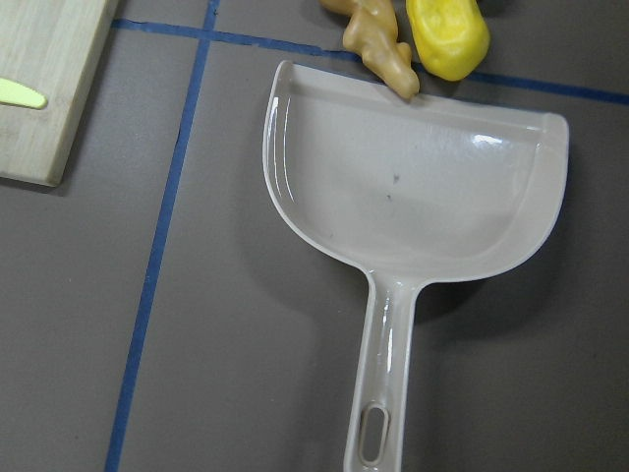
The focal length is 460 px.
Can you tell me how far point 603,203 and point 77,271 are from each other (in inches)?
16.67

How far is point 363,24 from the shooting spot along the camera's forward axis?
0.367m

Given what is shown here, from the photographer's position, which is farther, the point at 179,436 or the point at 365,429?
the point at 179,436

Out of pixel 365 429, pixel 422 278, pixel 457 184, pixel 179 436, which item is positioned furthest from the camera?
pixel 457 184

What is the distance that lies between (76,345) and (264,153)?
206mm

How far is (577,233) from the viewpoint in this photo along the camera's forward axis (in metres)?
0.363

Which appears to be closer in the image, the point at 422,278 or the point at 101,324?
the point at 422,278

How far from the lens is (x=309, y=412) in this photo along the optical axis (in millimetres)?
340

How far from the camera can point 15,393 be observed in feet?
1.127

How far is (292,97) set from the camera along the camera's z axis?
37.4cm

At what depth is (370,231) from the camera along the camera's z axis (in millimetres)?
361

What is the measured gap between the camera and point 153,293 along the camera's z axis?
35.7 cm

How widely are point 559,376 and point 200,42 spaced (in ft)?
1.302

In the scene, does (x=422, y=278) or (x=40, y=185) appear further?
(x=40, y=185)

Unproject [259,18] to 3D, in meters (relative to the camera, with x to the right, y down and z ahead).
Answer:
(-0.048, -0.193, 0.399)

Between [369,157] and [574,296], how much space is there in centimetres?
19.3

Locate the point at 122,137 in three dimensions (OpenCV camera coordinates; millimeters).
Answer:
(-160, -84, 380)

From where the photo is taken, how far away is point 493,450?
33.4 cm

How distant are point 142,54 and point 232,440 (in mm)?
324

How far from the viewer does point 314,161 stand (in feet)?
1.215

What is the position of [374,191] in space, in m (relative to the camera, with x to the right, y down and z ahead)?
(0.048, -0.038, 0.367)

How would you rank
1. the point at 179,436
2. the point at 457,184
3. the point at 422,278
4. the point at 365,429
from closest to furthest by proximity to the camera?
the point at 365,429 < the point at 422,278 < the point at 179,436 < the point at 457,184

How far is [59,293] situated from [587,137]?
44.4 centimetres
